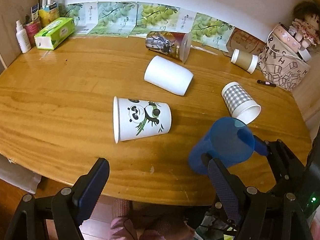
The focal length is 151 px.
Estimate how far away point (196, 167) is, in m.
0.216
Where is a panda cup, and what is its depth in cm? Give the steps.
Position in the image: (142, 121)
Edges: (112, 120), (172, 120)
Apparent span = 172 - 112 = 60 px
Physical span ≈ 8.8 cm
Distance from the camera = focal length × physical span / apparent span = 151 × 8.8 / 60 = 22.1 cm
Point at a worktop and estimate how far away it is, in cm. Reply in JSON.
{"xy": [58, 102], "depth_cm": 26.6}
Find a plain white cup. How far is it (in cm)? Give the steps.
Position in the image: (169, 75)
Edges: (147, 66), (189, 85)
Apparent span = √((189 - 147)² + (85 - 66)²) = 46 px
Physical span ≈ 9.1 cm
Distance from the camera = focal length × physical span / apparent span = 151 × 9.1 / 46 = 29.9 cm
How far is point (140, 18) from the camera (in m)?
0.460
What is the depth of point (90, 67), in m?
0.332
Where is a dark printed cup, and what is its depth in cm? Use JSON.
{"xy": [169, 44], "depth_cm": 34.3}
